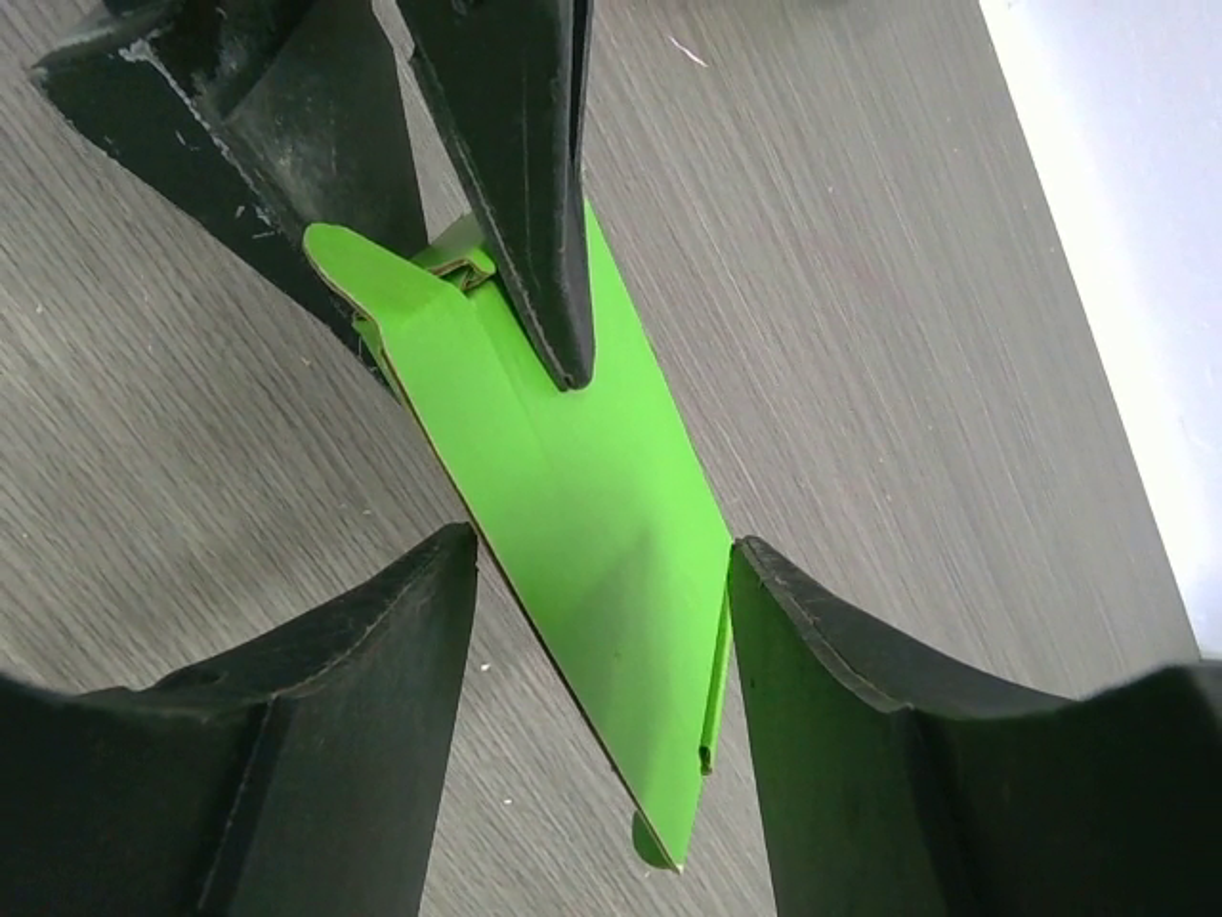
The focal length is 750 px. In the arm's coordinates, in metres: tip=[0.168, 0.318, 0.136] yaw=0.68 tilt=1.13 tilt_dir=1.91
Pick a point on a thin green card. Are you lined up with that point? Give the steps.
Thin green card: pixel (583, 486)
Where the gripper would land if lowered straight down: (599, 548)
Error right in the picture ≈ -0.006 m
Error up in the picture ≈ 0.011 m
Picture right, in the arm's axes = (cos(yaw), sin(yaw)) = (cos(0.68), sin(0.68)) = (0.778, 0.629)
Picture up, in the arm's axes = (-sin(yaw), cos(yaw)) = (-0.629, 0.778)
Move = error right × picture right + error up × picture up = -0.006 × (0.778, 0.629) + 0.011 × (-0.629, 0.778) = (-0.012, 0.005) m
New position = tip + move = (0.168, 0.318) + (-0.012, 0.005) = (0.156, 0.323) m
Length of the move = √((-0.012)² + 0.005²) = 0.013 m
Lined up (within 0.02 m)? 0.013 < 0.02, so yes
